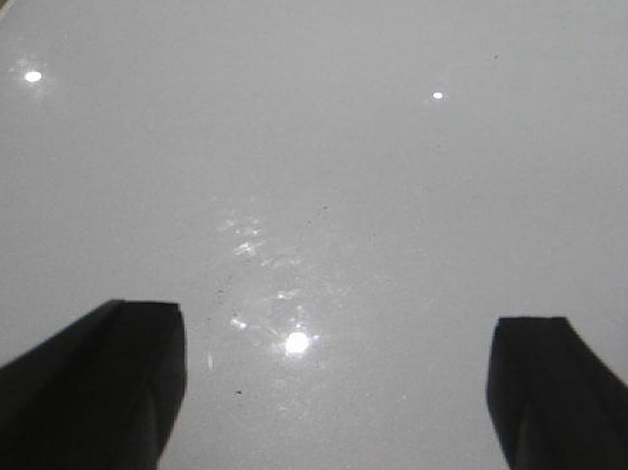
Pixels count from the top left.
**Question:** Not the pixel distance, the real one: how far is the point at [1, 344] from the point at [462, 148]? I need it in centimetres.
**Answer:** 34.8 centimetres.

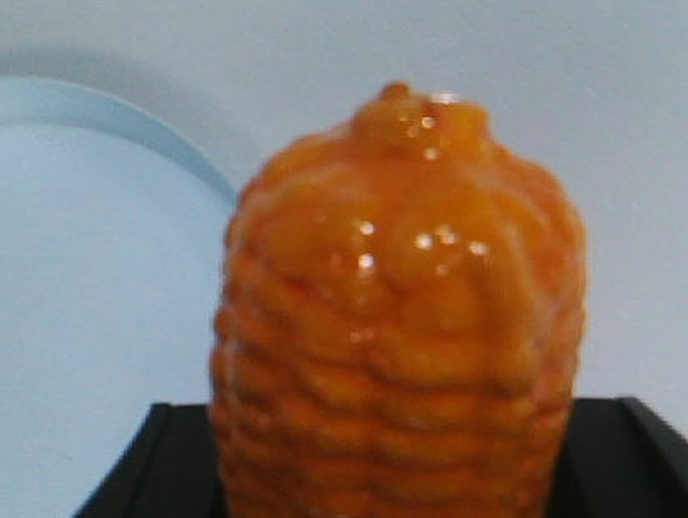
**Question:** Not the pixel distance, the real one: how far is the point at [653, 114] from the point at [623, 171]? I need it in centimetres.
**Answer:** 2.0 centimetres.

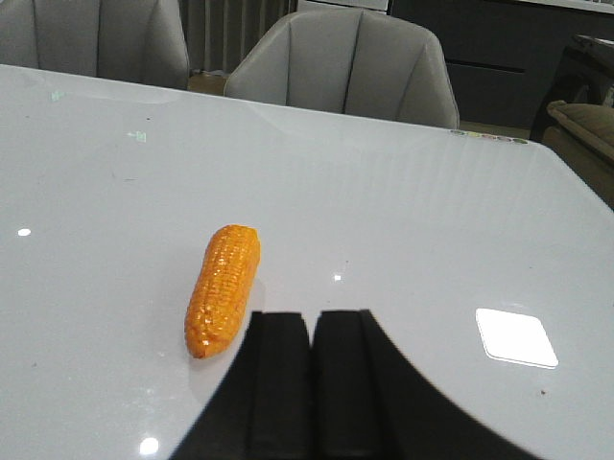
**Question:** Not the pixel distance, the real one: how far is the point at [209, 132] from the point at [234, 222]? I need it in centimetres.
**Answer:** 27.2 centimetres.

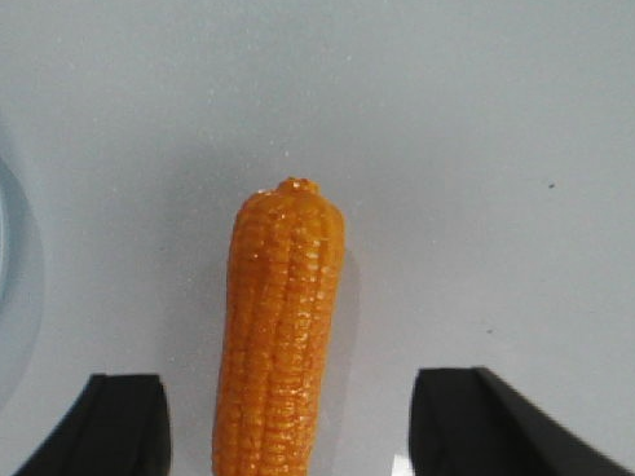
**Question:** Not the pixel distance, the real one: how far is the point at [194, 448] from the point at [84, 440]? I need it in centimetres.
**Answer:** 19.3 centimetres.

